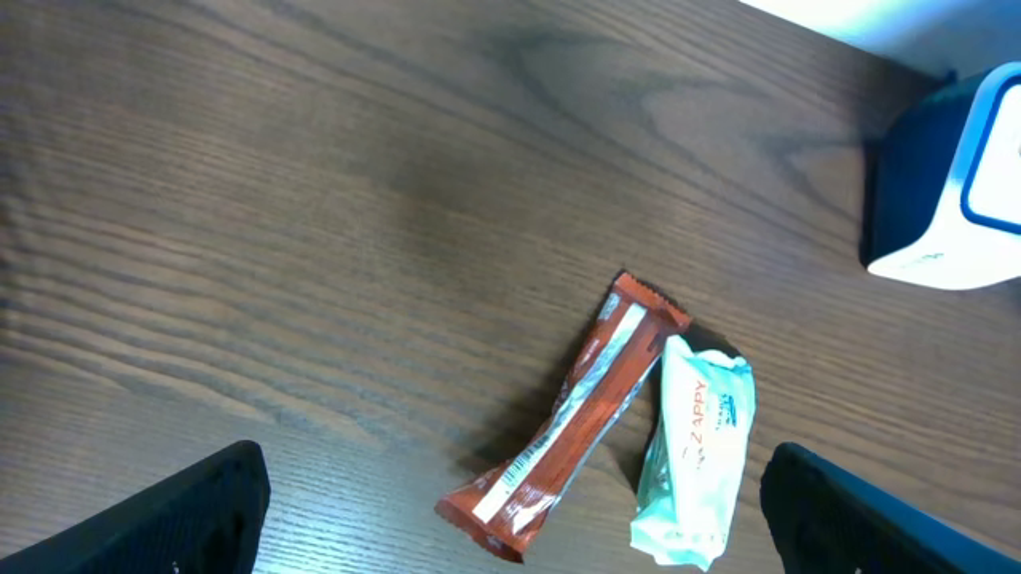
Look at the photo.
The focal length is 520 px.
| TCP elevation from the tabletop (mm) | 203 |
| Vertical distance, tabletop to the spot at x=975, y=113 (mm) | 79 |
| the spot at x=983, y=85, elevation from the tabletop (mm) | 83 |
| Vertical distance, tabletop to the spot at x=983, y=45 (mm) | 33 |
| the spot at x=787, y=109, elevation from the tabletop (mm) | 0 |
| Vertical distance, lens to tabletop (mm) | 300 |
